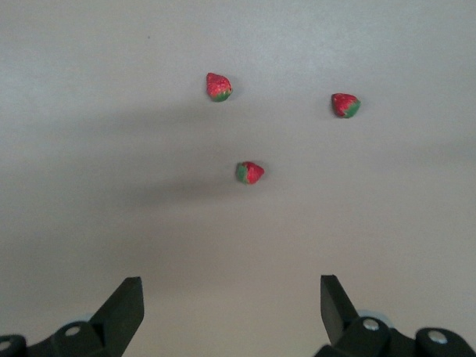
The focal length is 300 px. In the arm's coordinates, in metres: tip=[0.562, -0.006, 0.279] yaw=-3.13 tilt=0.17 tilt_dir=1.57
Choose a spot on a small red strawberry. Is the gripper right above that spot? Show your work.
Small red strawberry: at (220, 88)
Spot straight below the gripper: (242, 155)
Gap right in the picture ≈ -0.026 m
Gap up in the picture ≈ 0.095 m
Picture right, in the arm's axes = (cos(yaw), sin(yaw)) = (cos(-3.13), sin(-3.13)) = (-1.000, -0.012)
Picture up, in the arm's axes = (-sin(yaw), cos(yaw)) = (0.012, -1.000)
Move = gap right · picture right + gap up · picture up = -0.026 · (-1.000, -0.012) + 0.095 · (0.012, -1.000) = (0.027, -0.095) m
New position = tip + move = (0.562, -0.006) + (0.027, -0.095) = (0.589, -0.101) m
Length of the move = √(0.027² + (-0.095)²) = 0.099 m
Lined up (within 0.02 m)? 0.099 ≥ 0.02, so no
